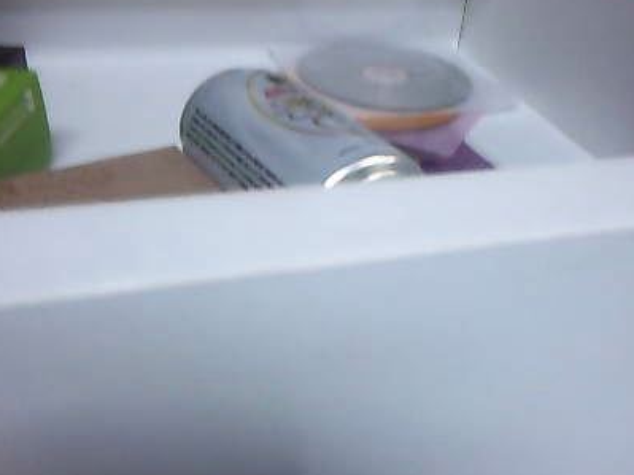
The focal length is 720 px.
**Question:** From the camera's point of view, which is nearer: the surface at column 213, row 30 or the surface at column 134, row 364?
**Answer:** the surface at column 134, row 364

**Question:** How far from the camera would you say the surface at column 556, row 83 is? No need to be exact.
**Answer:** around 443 mm

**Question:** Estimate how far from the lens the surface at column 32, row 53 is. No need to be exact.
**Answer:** around 443 mm

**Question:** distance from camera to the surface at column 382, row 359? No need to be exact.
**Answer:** around 90 mm

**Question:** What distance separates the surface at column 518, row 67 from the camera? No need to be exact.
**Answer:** around 475 mm

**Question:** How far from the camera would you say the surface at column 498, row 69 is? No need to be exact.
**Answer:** around 498 mm

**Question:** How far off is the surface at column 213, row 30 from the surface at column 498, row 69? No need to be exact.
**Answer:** around 196 mm

